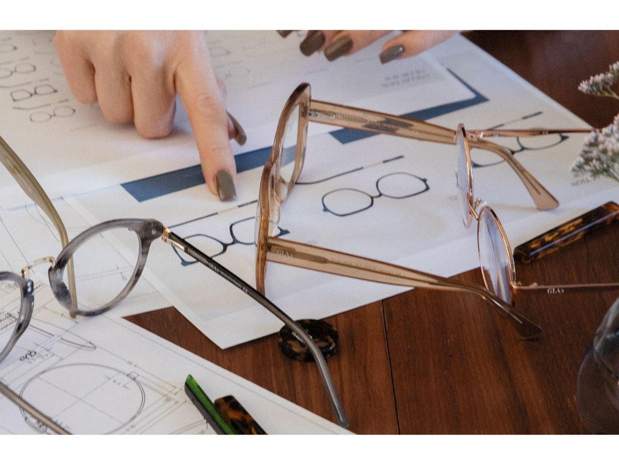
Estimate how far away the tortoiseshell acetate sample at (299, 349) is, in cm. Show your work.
Edges: (278, 343), (339, 343)
Real size ≈ 3.0 cm
Size in the image = 339 − 278 = 61 px
Focal length ≈ 1700 px
Distance from the camera = focal length × real size ÷ size in the image = 1700 × 3.0 ÷ 61 = 83.6 cm
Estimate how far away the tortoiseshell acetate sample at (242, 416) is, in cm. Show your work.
Edges: (214, 400), (266, 434)
Real size ≈ 2.9 cm
Size in the image = √((266 − 214)² + (434 − 400)²) = 62 px
Distance from the camera = focal length × real size ÷ size in the image = 1700 × 2.9 ÷ 62 = 79.5 cm
